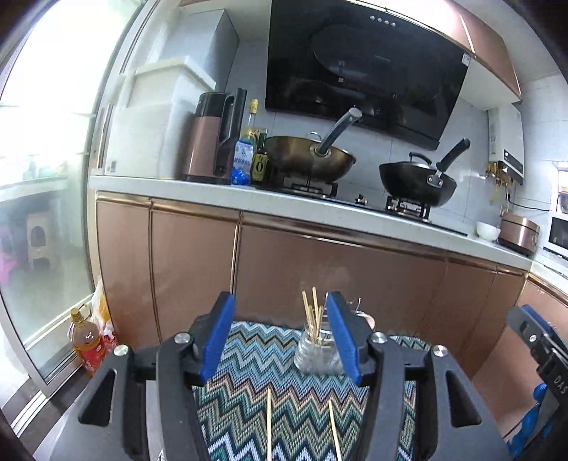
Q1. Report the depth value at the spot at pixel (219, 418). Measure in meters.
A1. Maybe 0.260 meters.

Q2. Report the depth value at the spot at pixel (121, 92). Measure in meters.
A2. Maybe 0.424 meters.

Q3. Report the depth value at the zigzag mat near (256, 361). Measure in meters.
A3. Maybe 0.415 meters.

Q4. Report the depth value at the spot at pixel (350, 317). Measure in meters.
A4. Maybe 0.092 meters.

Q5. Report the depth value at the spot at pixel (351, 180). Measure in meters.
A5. Maybe 0.988 meters.

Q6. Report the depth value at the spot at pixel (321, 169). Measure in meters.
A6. Maybe 0.661 meters.

